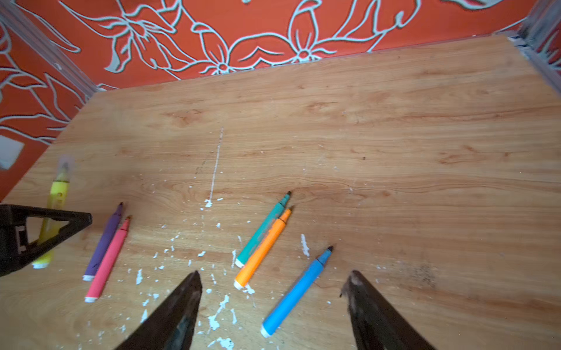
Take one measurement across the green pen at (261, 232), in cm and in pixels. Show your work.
True size ~ 12.0 cm
Edges: (237, 265), (290, 194)
Size in the image = sqrt((290 - 237)**2 + (265 - 194)**2) = 89 px
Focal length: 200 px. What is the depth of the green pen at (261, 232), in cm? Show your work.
Depth = focal length * true size / size in the image = 200 * 12.0 / 89 = 27.0 cm
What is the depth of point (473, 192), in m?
0.256
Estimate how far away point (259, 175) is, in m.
0.345
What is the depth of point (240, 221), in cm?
30.9
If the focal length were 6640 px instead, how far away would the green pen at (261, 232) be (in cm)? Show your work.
Depth = focal length * true size / size in the image = 6640 * 12.0 / 89 = 895.3 cm
